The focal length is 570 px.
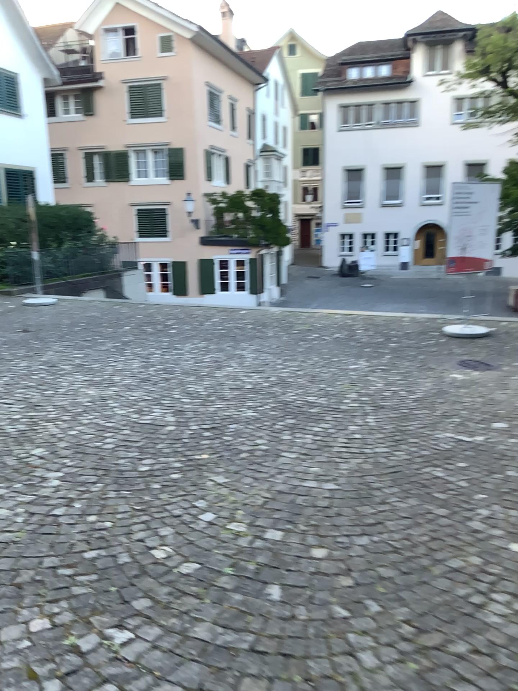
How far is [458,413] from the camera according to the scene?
4660 millimetres

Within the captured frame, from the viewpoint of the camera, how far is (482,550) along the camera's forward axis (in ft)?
8.14

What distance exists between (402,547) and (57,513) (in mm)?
1630

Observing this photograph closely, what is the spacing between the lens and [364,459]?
11.8ft

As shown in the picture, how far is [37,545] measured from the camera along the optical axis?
2475mm

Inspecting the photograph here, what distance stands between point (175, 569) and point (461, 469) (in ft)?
6.36

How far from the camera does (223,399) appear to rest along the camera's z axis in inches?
195

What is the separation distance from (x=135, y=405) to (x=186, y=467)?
1494 millimetres

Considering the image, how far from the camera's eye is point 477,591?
85.7 inches

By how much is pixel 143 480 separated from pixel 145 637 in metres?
1.34

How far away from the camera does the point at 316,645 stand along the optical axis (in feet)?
6.09

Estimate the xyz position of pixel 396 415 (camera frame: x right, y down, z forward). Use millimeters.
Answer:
(1107, 620, 4562)

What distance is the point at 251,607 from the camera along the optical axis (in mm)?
2057

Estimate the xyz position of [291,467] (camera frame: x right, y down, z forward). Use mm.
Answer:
(201, 775, 3434)

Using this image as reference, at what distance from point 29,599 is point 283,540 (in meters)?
1.06

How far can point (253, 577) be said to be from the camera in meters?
2.25

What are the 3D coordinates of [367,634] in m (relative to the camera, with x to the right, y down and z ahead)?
(0.37, 0.99, 1.91)
